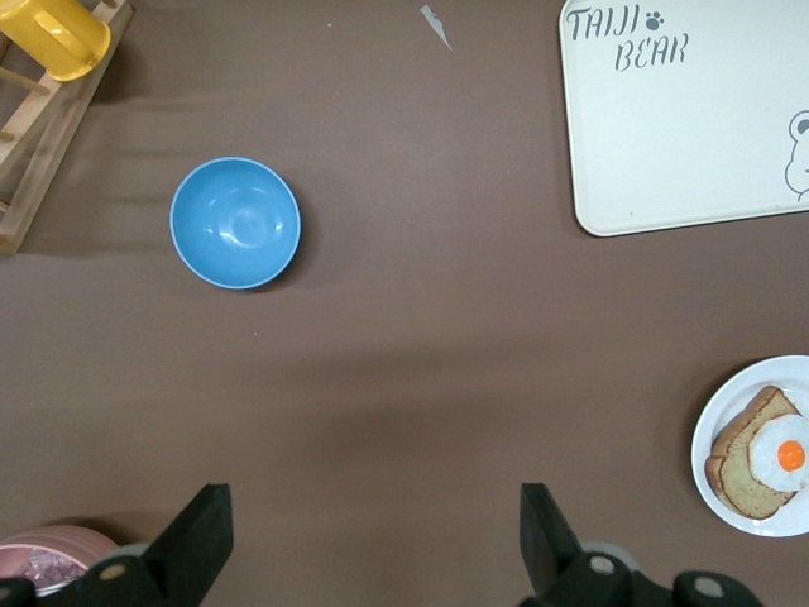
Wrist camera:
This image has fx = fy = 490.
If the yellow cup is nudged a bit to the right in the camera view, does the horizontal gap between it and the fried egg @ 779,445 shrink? Yes.
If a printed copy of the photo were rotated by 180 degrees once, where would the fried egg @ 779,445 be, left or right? Left.
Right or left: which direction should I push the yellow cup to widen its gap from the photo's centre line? Left.
